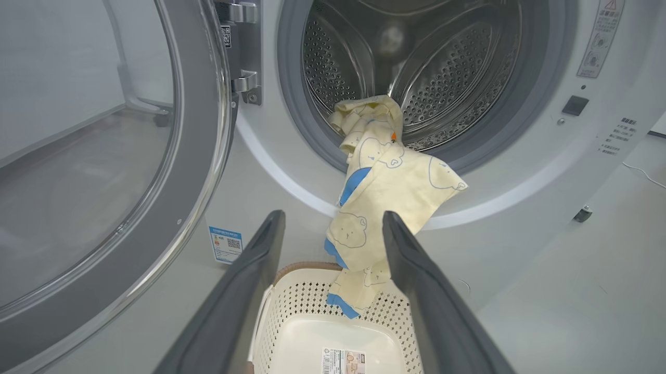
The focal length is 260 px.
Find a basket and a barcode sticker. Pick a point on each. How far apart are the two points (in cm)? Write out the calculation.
Basket: pixel (304, 326), depth ≈ 49.6 cm
Barcode sticker: pixel (343, 361), depth ≈ 45.4 cm
Gap across the image ≈ 8.7 cm
Depth gap = 49.6 − 45.4 = 4.2 cm
Straight-line distance = √(gap across the image² + depth gap²) = √(8.7² + 4.2²) = 9.7 cm
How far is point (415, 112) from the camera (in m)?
0.69
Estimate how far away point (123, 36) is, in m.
0.18
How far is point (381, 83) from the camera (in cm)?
64.9
